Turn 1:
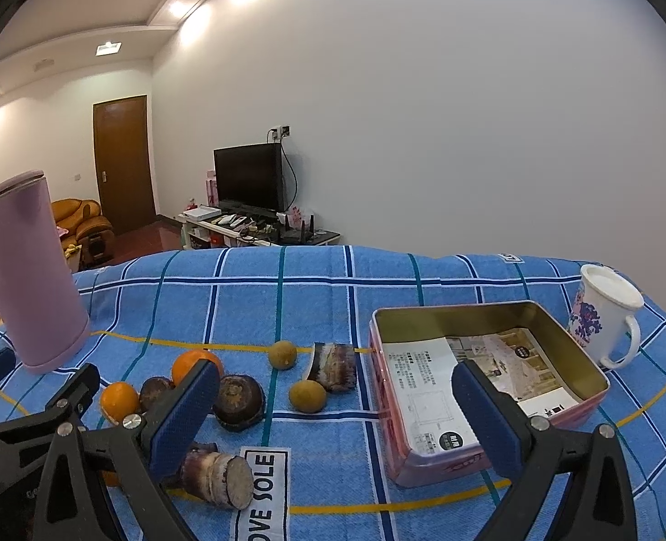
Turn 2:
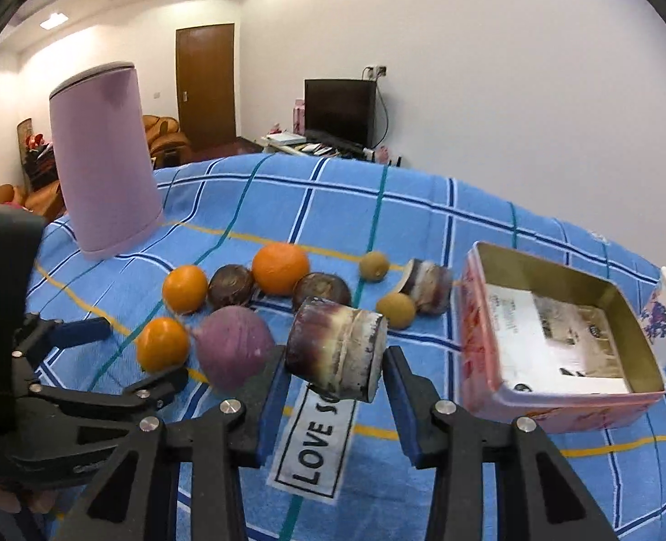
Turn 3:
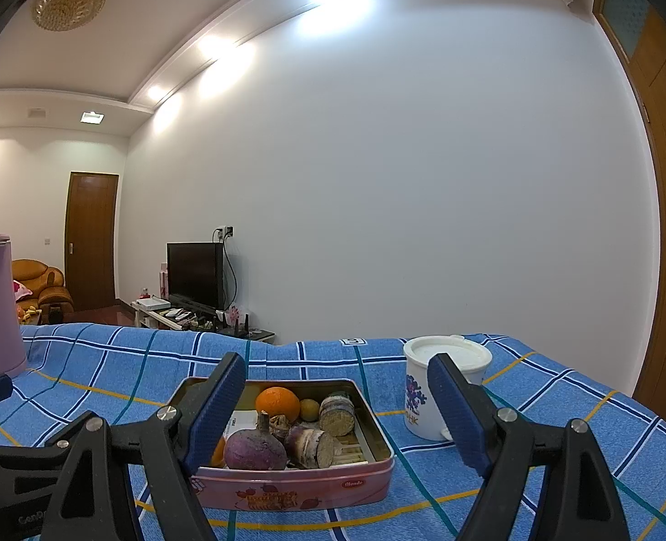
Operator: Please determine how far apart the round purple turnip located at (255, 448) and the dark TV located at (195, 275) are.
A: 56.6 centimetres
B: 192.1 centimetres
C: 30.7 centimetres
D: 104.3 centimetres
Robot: B
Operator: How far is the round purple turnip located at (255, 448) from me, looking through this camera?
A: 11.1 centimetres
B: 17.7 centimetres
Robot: B
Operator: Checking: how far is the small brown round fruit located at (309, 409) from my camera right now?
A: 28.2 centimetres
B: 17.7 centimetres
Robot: A
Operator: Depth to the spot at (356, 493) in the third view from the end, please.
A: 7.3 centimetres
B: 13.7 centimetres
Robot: B
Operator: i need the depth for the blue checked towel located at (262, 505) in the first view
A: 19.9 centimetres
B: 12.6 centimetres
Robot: B
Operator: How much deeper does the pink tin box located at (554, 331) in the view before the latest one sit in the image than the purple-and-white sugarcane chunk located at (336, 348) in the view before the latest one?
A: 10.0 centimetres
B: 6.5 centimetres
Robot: A
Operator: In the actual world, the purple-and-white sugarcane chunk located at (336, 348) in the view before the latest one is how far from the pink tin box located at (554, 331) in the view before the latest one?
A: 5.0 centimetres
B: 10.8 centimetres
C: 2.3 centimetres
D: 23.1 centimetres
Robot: D
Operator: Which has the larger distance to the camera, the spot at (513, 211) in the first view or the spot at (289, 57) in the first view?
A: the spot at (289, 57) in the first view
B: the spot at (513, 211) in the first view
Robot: A
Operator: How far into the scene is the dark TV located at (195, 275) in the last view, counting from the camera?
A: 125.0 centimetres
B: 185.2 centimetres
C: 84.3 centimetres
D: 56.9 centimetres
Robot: B
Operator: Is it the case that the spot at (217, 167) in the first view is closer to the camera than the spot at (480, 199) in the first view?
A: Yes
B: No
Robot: B
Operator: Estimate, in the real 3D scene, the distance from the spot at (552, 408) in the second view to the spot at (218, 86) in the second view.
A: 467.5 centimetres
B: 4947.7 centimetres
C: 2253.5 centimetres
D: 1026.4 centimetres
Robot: A
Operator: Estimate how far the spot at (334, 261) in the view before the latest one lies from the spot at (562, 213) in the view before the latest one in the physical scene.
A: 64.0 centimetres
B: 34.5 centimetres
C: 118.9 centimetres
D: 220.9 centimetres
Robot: C
